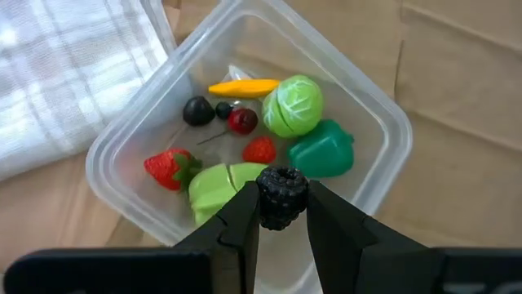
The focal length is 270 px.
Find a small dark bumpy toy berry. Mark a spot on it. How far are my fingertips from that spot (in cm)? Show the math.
Where the fingertips would meet: at (287, 195), depth ~ 11.0 cm
Small dark bumpy toy berry: at (281, 182), depth ~ 10.0 cm
Forward = object depth - fingertip depth = 10.0 - 11.0 = -1.0 cm
Right of the fingertips ~ -0.3 cm
Down from the fingertips ~ -0.7 cm
Total distance = sqrt(forward**2 + right**2 + down**2) = sqrt((-1.0)**2 + (-0.3)**2 + (-0.7)**2) = 1.3 cm
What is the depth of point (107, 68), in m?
0.20
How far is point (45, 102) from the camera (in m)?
0.19
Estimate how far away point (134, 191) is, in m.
0.21
